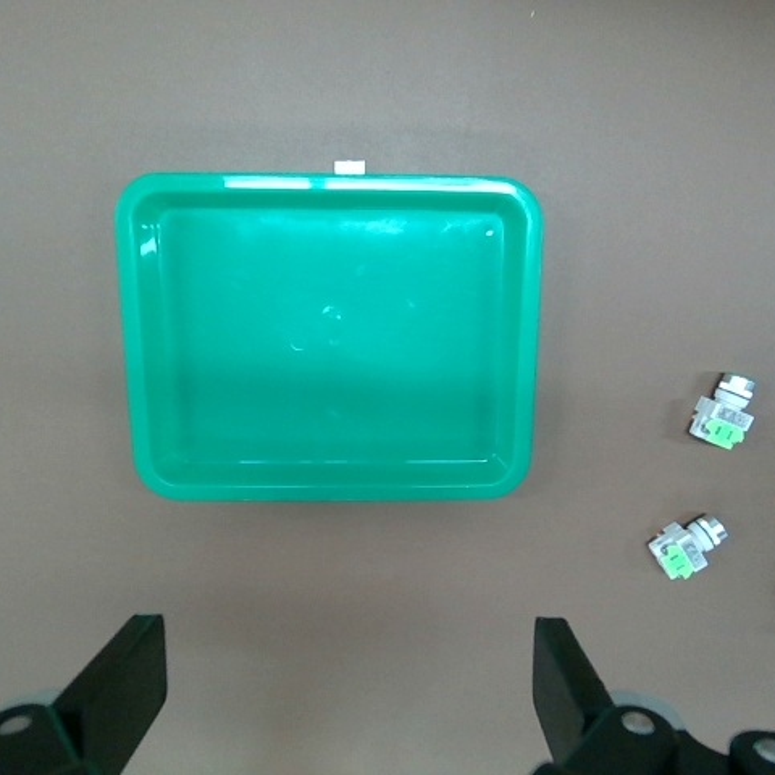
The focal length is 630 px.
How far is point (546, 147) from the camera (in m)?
0.508
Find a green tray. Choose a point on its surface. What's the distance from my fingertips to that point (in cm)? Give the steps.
Where the fingertips would meet: pixel (351, 631), depth ≈ 16.4 cm
Green tray: pixel (330, 335), depth ≈ 53.2 cm
Forward = object depth - fingertip depth = 53.2 - 16.4 = 36.8 cm
Right of the fingertips ≈ -4.1 cm
Down from the fingertips ≈ -11.3 cm
Total distance = sqrt(forward^2 + right^2 + down^2) = sqrt(36.8^2 + (-4.1)^2 + (-11.3)^2) = 38.7 cm
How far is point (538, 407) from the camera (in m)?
0.553
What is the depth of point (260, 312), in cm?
52.6
